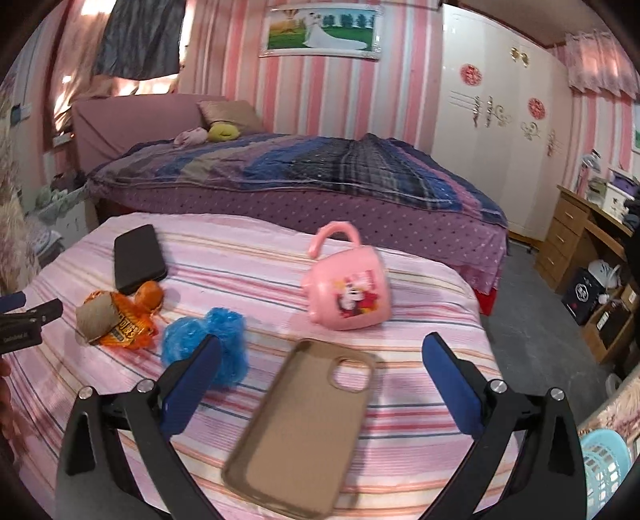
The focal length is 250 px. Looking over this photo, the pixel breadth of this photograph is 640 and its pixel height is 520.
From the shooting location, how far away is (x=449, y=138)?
166.2cm

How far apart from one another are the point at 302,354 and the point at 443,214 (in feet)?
2.220

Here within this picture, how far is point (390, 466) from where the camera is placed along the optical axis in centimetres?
12.2

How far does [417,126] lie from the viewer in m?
2.178

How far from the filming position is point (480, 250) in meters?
0.706

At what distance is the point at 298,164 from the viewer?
0.842 metres

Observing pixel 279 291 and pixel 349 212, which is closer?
pixel 279 291

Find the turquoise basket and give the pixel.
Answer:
[604, 472]

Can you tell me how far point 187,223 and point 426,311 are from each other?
382 millimetres

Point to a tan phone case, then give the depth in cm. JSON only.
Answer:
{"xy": [304, 424], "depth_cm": 15.1}

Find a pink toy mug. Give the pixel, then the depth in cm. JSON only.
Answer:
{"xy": [348, 294], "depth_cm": 20.4}

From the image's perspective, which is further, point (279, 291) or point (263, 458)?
point (279, 291)

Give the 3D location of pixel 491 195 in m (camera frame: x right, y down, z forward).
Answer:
(1.570, -0.617, 1.805)

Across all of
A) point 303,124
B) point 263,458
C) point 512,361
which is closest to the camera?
point 263,458

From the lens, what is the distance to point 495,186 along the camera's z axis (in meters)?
1.752

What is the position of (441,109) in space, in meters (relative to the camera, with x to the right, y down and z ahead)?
(0.995, -1.258, 1.558)

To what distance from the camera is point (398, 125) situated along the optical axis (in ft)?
7.275

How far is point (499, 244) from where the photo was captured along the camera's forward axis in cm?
67.4

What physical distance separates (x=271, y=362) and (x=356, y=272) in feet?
0.351

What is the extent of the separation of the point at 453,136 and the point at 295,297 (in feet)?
6.864
